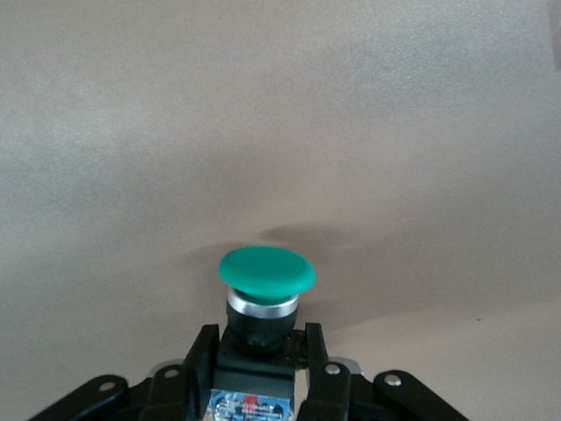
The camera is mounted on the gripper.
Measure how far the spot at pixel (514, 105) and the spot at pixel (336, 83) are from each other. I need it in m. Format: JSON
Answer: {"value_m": 0.072}
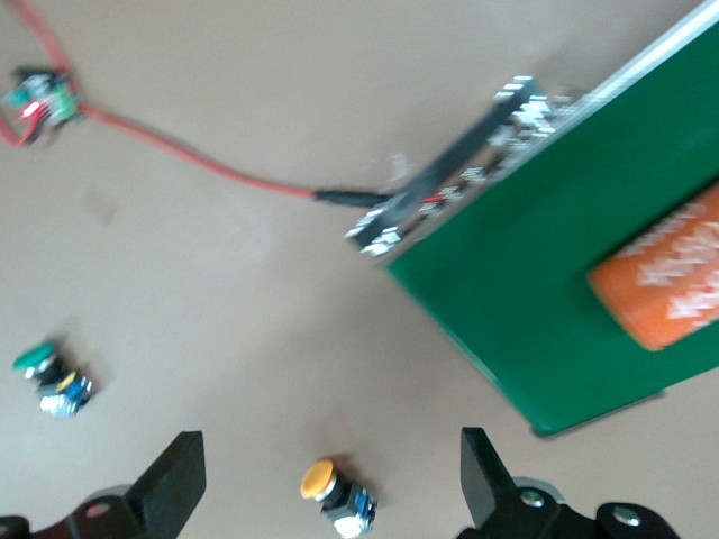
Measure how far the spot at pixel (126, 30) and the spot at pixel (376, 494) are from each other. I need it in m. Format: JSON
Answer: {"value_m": 0.453}
